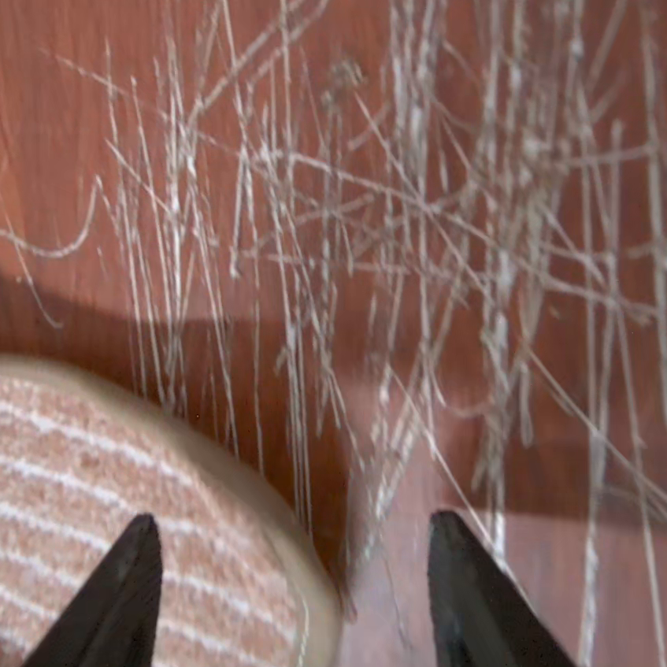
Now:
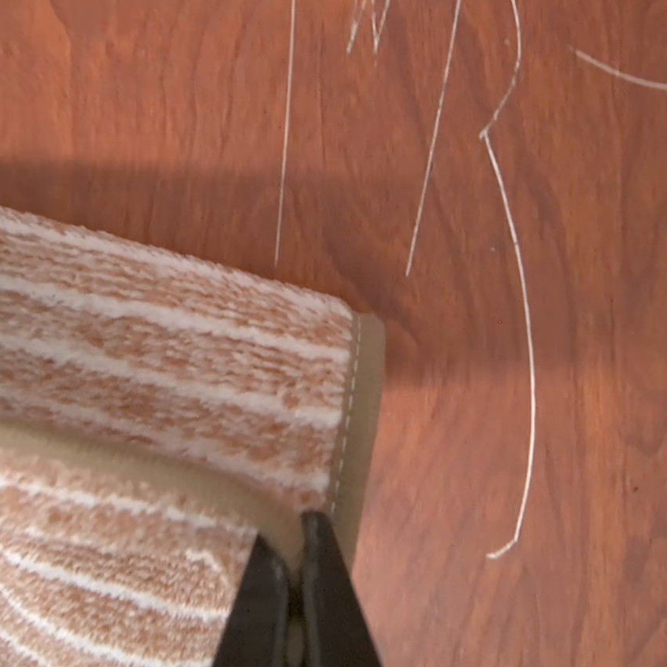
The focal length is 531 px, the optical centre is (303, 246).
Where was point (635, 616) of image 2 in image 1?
out of view
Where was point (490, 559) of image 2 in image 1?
out of view
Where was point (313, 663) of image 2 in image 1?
on the gripper
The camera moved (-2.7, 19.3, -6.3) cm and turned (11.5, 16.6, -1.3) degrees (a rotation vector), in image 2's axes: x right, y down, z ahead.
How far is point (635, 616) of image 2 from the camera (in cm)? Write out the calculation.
In image 1: out of view, so can't triangulate
Estimated depth ≈ 15.4 cm
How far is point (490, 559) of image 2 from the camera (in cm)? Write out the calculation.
In image 1: out of view, so can't triangulate
Estimated depth ≈ 15.5 cm
